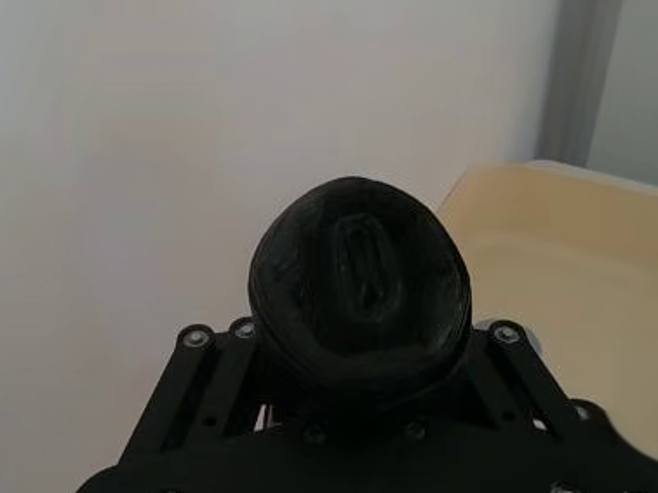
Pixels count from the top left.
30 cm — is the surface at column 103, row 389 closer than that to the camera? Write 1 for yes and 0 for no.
1
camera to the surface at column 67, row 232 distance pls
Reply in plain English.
Roughly 20.9 cm from the viewpoint.
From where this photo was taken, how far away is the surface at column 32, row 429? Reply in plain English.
Approximately 21.4 cm.
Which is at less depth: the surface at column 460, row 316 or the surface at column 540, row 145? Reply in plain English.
The surface at column 460, row 316, it seems.
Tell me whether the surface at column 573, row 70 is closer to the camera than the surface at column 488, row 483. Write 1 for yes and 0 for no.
0
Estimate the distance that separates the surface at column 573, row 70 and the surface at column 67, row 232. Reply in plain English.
I'd say 91.3 cm.
